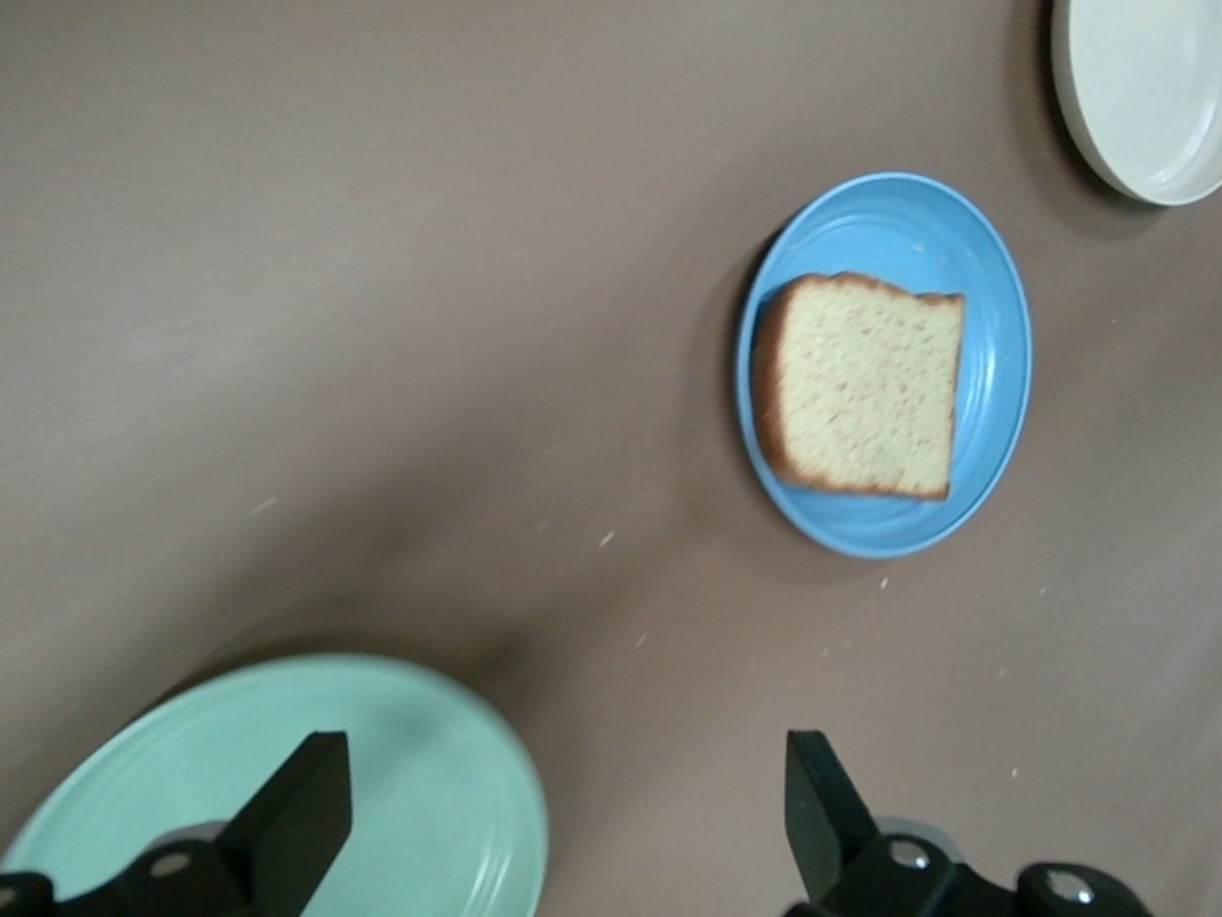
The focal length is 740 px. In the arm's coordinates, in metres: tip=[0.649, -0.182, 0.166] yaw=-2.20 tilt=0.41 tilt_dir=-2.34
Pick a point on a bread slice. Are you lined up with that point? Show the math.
Bread slice: pixel (854, 363)
Where the gripper would land: (437, 559)
Gap right in the picture ≈ 0.202 m
Gap up in the picture ≈ 0.081 m
Picture right, in the arm's axes = (cos(yaw), sin(yaw)) = (cos(-2.20), sin(-2.20)) = (-0.589, -0.808)
Picture up, in the arm's axes = (-sin(yaw), cos(yaw)) = (0.808, -0.589)
Move = gap right × picture right + gap up × picture up = 0.202 × (-0.589, -0.808) + 0.081 × (0.808, -0.589) = (-0.054, -0.211) m
New position = tip + move = (0.649, -0.182) + (-0.054, -0.211) = (0.595, -0.393) m
Length of the move = √((-0.054)² + (-0.211)²) = 0.218 m
Lined up (within 0.02 m)? 0.218 ≥ 0.02, so no
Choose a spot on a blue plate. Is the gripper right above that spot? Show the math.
Blue plate: pixel (898, 228)
Where the gripper would land: (437, 559)
Gap right in the picture ≈ 0.256 m
Gap up in the picture ≈ 0.153 m
Picture right, in the arm's axes = (cos(yaw), sin(yaw)) = (cos(-2.20), sin(-2.20)) = (-0.589, -0.808)
Picture up, in the arm's axes = (-sin(yaw), cos(yaw)) = (0.808, -0.589)
Move = gap right × picture right + gap up × picture up = 0.256 × (-0.589, -0.808) + 0.153 × (0.808, -0.589) = (-0.027, -0.297) m
New position = tip + move = (0.649, -0.182) + (-0.027, -0.297) = (0.622, -0.479) m
Length of the move = √((-0.027)² + (-0.297)²) = 0.298 m
Lined up (within 0.02 m)? 0.298 ≥ 0.02, so no
